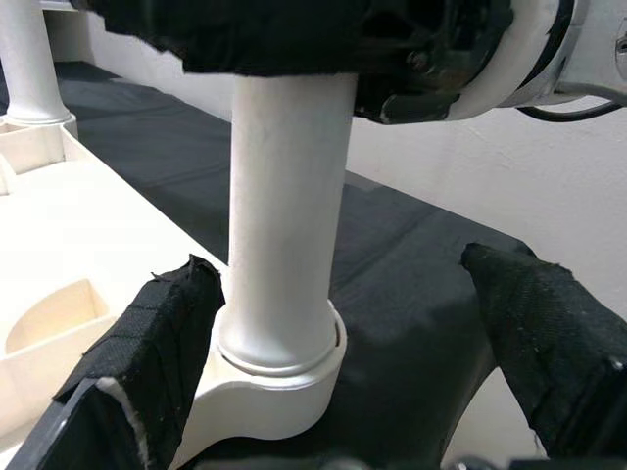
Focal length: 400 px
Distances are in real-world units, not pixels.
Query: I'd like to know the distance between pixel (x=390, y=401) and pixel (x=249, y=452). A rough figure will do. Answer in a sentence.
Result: From pixel (x=390, y=401) to pixel (x=249, y=452) it is 8 cm.
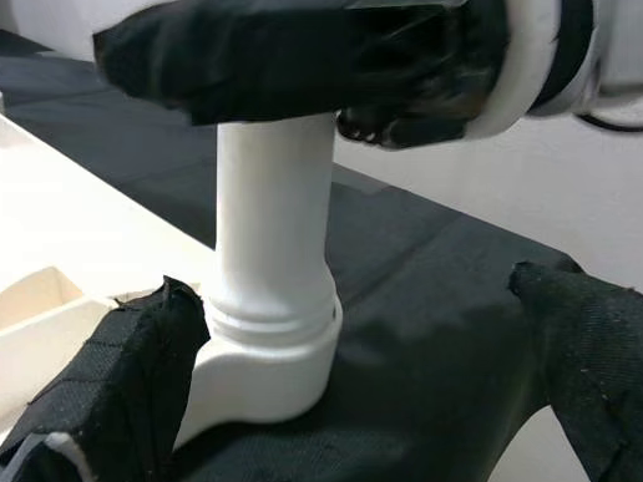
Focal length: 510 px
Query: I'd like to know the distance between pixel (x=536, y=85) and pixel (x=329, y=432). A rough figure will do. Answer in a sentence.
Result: From pixel (x=536, y=85) to pixel (x=329, y=432) it is 16 cm.
